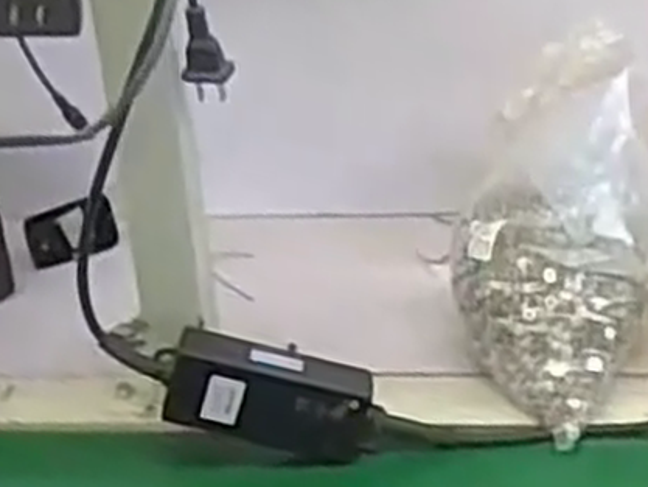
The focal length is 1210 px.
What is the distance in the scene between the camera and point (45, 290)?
3.117ft

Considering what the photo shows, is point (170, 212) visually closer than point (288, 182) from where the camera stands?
Yes

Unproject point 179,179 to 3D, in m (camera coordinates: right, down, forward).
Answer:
(-0.081, -0.036, 0.685)

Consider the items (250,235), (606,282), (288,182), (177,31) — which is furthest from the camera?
(250,235)

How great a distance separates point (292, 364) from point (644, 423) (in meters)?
0.21

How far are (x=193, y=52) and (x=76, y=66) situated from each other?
12.2cm

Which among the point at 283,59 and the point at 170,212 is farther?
the point at 283,59

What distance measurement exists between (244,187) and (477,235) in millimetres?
162

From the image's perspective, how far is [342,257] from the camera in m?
1.01

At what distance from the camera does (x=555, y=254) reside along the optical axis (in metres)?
0.73

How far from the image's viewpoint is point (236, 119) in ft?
2.56

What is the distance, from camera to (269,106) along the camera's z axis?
80.1cm

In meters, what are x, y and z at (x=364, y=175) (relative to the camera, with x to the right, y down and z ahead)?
(0.030, -0.050, 0.885)

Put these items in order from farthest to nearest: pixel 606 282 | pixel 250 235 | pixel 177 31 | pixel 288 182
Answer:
pixel 250 235, pixel 288 182, pixel 606 282, pixel 177 31

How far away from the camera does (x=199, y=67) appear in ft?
2.16

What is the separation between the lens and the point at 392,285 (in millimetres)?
985

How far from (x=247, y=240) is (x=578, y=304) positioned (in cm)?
34.2

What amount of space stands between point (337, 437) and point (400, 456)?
0.129 ft

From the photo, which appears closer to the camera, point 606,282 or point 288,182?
point 606,282

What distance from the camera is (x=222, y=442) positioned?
0.71 meters

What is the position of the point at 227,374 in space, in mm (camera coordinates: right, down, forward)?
(-54, 73, 681)

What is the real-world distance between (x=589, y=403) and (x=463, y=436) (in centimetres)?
7.8

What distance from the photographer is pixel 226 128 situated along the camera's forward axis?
773mm
